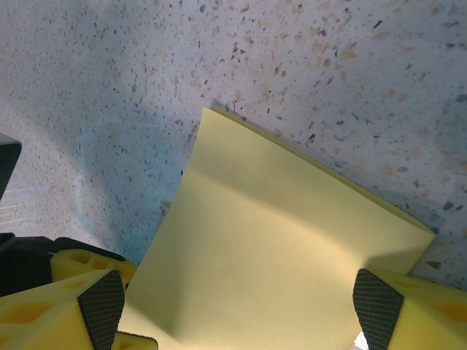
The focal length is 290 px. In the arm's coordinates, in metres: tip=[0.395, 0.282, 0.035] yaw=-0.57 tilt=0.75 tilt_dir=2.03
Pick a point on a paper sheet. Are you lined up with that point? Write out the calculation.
Paper sheet: pixel (261, 244)
Where the gripper would land if lowered vertically: (277, 260)
Error right in the picture ~ -0.008 m
Error up in the picture ~ 0.005 m
Picture right, in the arm's axes = (cos(yaw), sin(yaw)) = (cos(-0.57), sin(-0.57)) = (0.842, -0.540)
Picture up, in the arm's axes = (-sin(yaw), cos(yaw)) = (0.540, 0.842)
Move = error right * picture right + error up * picture up = -0.008 * (0.842, -0.540) + 0.005 * (0.540, 0.842) = (-0.004, 0.009) m
Goal = tip + move = (0.395, 0.282) + (-0.004, 0.009) = (0.391, 0.291) m
Length of the move = sqrt((-0.004)**2 + 0.009**2) = 0.010 m
Lined up (within 0.02 m)? 0.010 < 0.02, so yes
